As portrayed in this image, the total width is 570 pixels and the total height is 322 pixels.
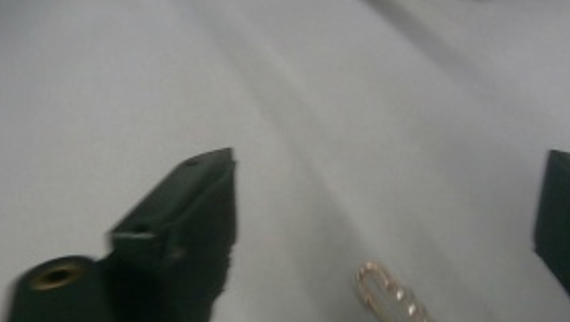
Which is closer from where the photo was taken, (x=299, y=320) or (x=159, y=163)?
(x=299, y=320)

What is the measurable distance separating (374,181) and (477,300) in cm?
5.2

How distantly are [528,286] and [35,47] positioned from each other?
251 millimetres

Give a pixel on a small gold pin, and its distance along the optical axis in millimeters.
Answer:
(402, 318), 128 millimeters

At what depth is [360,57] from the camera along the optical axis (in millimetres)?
188

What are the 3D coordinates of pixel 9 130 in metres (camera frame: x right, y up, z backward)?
(-0.121, 0.014, -0.212)

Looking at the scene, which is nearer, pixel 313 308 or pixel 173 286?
pixel 173 286

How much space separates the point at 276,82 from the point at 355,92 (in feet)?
0.116

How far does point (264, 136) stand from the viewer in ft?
0.579

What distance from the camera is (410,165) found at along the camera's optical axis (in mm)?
154

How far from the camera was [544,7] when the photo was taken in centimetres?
17.9

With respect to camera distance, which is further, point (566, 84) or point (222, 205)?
point (566, 84)

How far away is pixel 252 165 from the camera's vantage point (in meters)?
0.171

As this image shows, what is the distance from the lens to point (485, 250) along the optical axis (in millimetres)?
132

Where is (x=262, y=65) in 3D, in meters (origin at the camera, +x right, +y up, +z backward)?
(-0.009, 0.042, -0.198)

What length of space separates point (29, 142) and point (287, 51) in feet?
0.388

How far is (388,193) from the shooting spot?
5.94 inches

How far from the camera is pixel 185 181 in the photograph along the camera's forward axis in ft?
0.272
